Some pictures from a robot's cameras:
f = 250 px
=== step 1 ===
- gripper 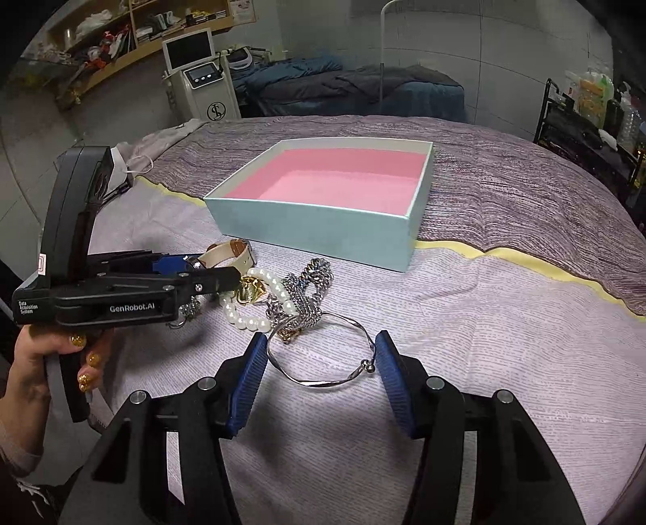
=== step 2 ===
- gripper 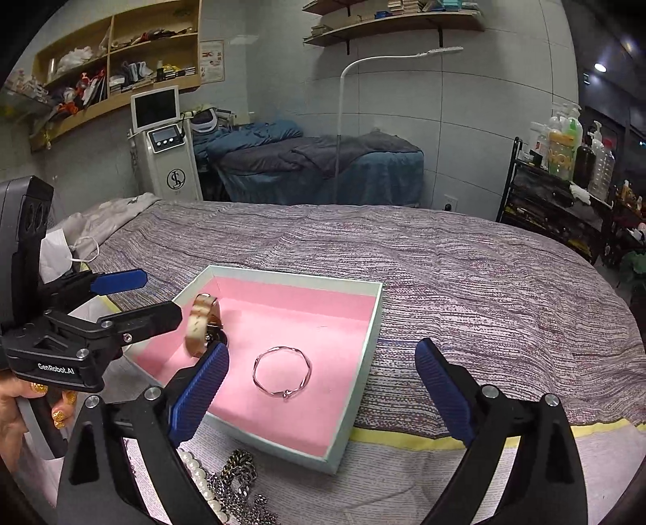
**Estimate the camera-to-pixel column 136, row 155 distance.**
It's roughly 115.0 centimetres from the lens.

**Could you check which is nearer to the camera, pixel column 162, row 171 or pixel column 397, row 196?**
That would be pixel column 397, row 196.

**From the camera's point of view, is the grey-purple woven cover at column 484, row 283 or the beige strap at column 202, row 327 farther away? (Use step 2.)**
The grey-purple woven cover is deeper.

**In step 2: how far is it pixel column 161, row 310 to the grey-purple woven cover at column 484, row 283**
It comes to 31.3 centimetres.

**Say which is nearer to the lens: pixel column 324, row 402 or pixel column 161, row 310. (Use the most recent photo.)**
Going with pixel column 161, row 310.

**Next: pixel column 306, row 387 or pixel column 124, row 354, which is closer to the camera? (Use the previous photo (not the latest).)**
Pixel column 306, row 387, by the look of it.

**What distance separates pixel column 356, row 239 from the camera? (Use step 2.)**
Somewhere near 36.4 centimetres.

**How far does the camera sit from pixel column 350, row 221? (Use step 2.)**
Maybe 40.6 centimetres.

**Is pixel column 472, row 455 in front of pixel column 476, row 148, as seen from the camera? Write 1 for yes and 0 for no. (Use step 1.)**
1

